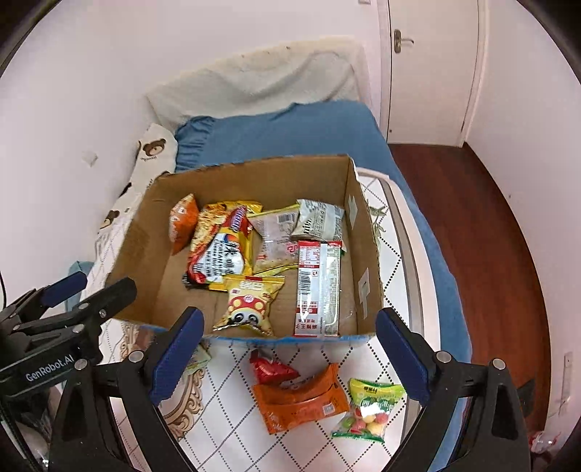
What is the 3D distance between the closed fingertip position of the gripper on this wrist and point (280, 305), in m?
0.181

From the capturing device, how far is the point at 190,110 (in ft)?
4.097

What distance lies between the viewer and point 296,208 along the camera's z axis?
0.354m

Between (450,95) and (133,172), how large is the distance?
2.202 m

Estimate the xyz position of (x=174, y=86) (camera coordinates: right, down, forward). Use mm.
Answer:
(-790, -1076, 1087)

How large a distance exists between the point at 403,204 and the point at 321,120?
3.113 ft

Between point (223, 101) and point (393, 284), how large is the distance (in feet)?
4.926

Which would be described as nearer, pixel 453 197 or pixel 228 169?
pixel 228 169

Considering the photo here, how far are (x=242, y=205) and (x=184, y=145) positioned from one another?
1.202m

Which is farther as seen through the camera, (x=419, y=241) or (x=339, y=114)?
(x=339, y=114)

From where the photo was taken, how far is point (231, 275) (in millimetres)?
317

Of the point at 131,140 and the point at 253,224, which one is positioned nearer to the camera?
the point at 253,224

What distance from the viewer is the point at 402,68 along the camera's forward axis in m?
0.946

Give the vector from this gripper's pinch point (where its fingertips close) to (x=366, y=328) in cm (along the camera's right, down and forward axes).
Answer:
(8.9, 6.2, 10.8)

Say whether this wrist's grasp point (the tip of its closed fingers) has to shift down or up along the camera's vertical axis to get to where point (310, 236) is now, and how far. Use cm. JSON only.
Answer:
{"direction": "up", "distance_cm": 4.7}

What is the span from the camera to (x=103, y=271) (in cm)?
37.3

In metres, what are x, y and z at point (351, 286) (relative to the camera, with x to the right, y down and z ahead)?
(0.087, 0.060, 0.303)

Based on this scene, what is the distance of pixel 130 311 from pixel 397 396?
40.6cm

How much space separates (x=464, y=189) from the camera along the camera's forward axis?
3.962ft

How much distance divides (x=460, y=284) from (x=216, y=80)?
1.905 m

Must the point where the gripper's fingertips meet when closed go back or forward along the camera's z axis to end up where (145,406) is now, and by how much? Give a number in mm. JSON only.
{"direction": "back", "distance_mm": 88}

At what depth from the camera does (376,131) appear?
1.002 m

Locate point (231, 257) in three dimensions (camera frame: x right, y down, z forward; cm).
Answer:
(-8.7, 2.0, 32.8)

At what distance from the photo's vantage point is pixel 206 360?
28.3 cm

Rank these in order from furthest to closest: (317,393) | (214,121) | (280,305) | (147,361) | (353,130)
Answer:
(214,121), (353,130), (280,305), (317,393), (147,361)

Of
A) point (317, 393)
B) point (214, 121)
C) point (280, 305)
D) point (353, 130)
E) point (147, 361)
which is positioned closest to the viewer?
point (147, 361)

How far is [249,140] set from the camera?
1132 millimetres
